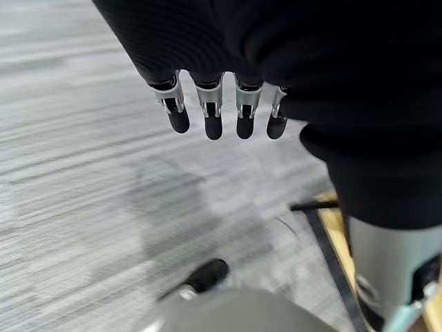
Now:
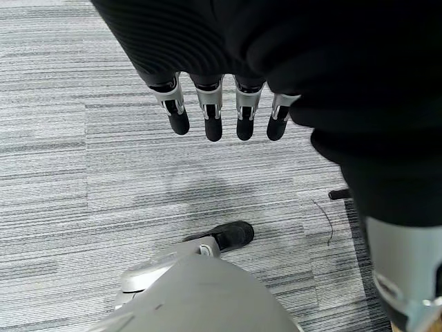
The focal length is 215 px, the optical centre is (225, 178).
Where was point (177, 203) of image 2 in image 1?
[142, 263]
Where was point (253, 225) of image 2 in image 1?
[225, 258]
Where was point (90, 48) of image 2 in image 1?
[3, 123]
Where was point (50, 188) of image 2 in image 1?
out of view
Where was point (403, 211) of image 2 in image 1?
on the gripper
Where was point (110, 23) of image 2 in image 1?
on the gripper
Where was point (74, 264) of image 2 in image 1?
out of view
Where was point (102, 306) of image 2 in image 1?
out of view
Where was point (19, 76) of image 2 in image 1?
out of view
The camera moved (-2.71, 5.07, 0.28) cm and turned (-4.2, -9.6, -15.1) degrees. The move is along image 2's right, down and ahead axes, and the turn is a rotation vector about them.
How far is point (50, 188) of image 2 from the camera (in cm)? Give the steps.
In image 1: out of view, so can't triangulate
Depth ≈ 52.5 cm
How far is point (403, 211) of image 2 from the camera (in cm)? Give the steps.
In image 1: it moves with the camera, so can't triangulate
Depth ≈ 6.2 cm
